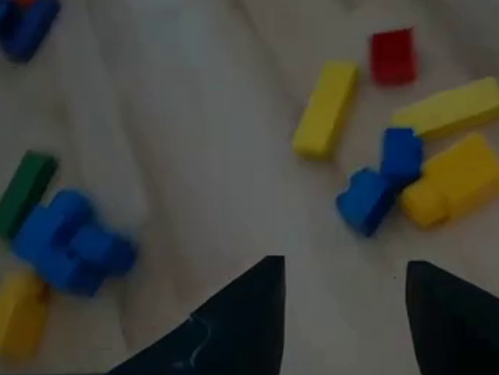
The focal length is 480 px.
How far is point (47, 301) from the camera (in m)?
0.353
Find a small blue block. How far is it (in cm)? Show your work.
Position in the image: (102, 248)
Edge pixels: (77, 233), (132, 266)
Size in pixels = √((132 - 77)² + (266 - 233)²) = 64 px
Actual size ≈ 4.3 cm
Distance = focal length · actual size / size in pixels = 480 · 4.3 / 64 = 32.2 cm
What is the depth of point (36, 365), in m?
0.336
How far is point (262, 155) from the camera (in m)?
0.357
